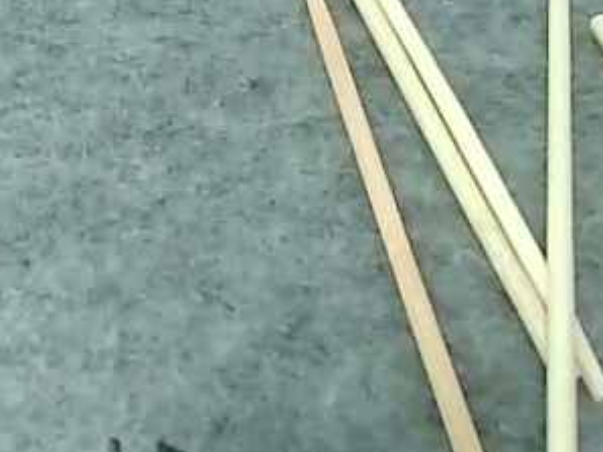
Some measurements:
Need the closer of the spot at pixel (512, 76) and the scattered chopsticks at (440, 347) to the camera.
scattered chopsticks at (440, 347)

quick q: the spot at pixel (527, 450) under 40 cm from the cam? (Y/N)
Y

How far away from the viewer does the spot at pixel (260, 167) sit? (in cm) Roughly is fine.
23

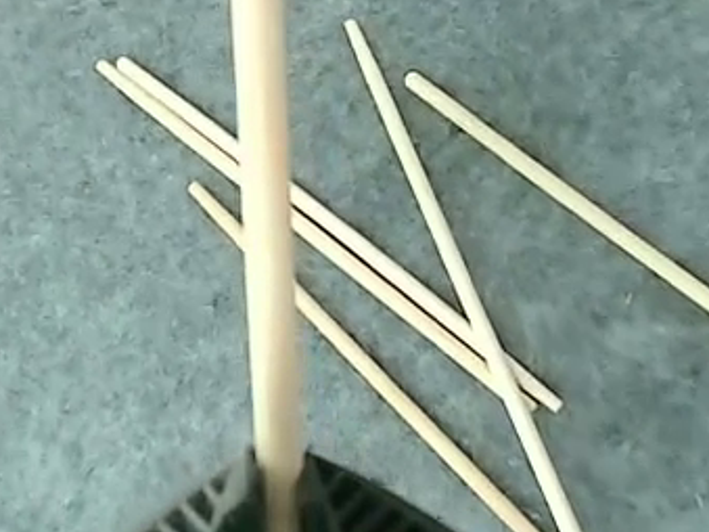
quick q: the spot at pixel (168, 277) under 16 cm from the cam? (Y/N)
N

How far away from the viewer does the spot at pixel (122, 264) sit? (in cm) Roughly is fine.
32

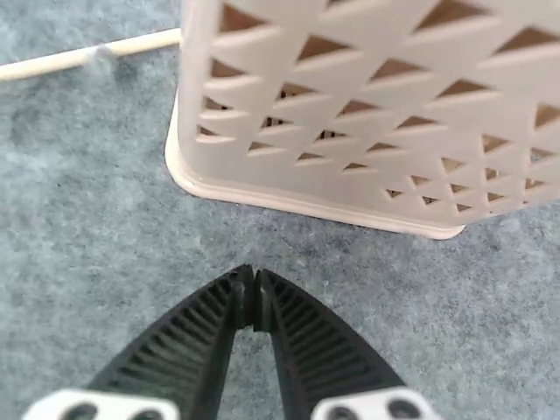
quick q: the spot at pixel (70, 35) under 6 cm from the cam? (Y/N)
N

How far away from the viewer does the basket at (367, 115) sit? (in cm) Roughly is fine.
10

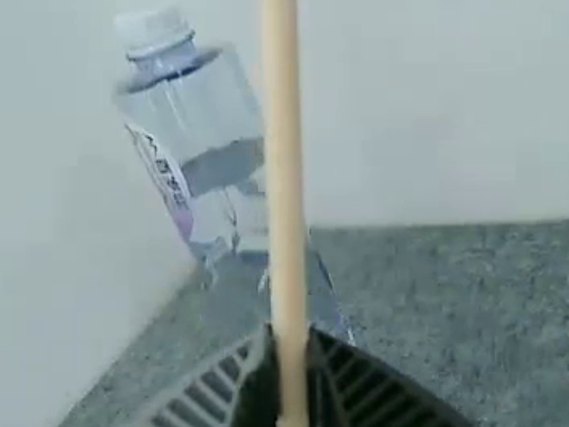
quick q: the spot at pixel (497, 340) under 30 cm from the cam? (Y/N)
N

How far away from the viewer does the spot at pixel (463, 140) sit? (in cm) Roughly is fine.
52

